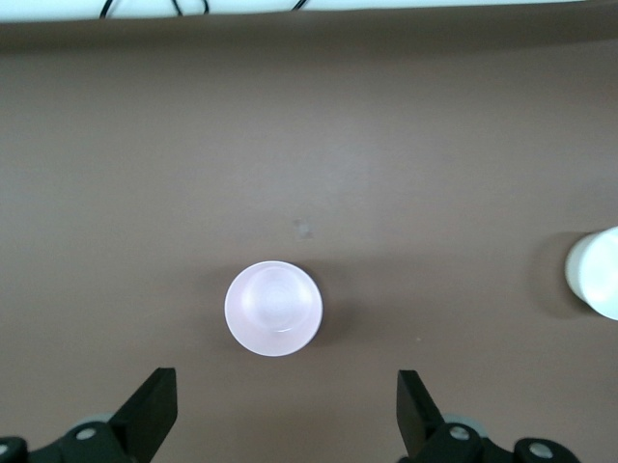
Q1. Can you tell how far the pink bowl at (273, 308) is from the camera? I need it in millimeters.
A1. Around 501 mm

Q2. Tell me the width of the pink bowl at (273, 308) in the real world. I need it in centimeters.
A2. Around 12.5 cm

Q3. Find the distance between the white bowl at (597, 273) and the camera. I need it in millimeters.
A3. Around 468 mm

